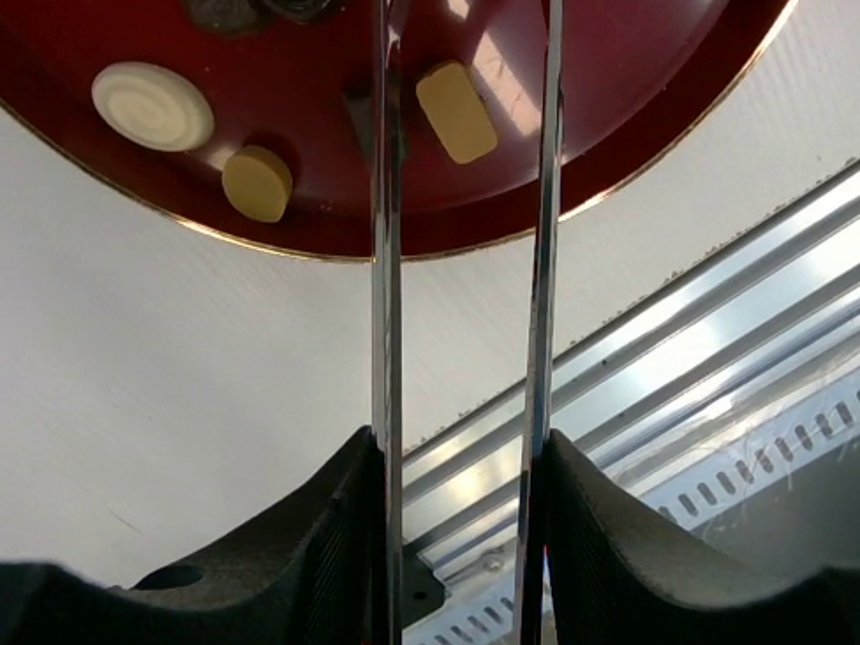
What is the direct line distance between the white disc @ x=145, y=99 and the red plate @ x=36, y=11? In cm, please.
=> 4 cm
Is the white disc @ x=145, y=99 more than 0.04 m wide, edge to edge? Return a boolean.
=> False
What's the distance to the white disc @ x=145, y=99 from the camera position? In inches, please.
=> 9 in
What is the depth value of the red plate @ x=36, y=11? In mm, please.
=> 222 mm
